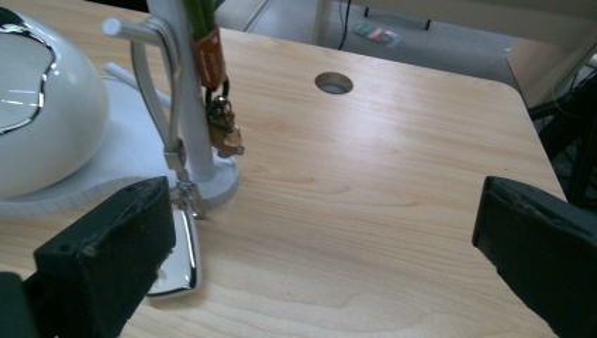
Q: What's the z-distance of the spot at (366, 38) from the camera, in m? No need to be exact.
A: 1.88 meters
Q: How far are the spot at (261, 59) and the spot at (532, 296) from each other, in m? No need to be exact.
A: 0.40 meters
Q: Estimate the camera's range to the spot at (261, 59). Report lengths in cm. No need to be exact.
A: 41 centimeters
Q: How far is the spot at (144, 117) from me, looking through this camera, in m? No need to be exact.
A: 0.30 meters
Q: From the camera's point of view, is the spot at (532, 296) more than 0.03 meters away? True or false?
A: True
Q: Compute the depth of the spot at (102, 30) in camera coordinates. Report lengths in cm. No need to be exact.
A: 43 centimeters
